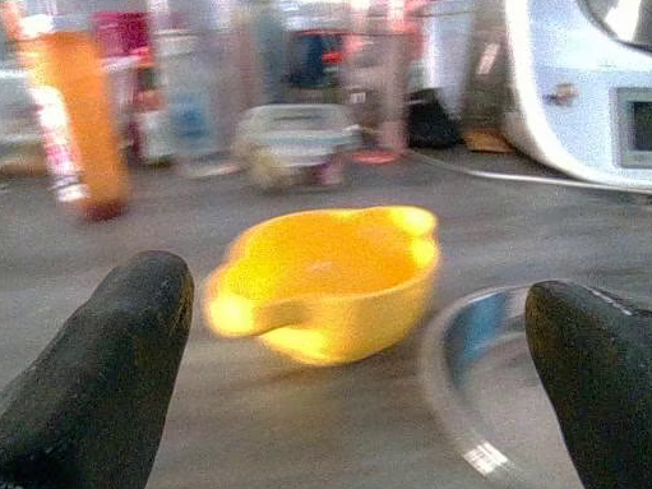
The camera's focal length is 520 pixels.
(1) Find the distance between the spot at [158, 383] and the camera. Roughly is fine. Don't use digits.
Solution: eight centimetres
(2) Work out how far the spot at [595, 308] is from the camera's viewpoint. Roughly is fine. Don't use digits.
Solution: eight centimetres
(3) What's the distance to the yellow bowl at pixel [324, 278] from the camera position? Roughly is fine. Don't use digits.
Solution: thirty centimetres
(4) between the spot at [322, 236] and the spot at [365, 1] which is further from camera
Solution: the spot at [365, 1]
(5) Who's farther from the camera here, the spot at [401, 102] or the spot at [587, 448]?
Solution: the spot at [401, 102]
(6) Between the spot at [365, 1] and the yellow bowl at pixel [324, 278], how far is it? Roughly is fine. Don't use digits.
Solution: thirty-six centimetres
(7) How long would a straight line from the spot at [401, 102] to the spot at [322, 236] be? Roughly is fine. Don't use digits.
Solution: thirty-five centimetres
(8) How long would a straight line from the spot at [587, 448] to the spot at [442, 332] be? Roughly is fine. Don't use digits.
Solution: seventeen centimetres
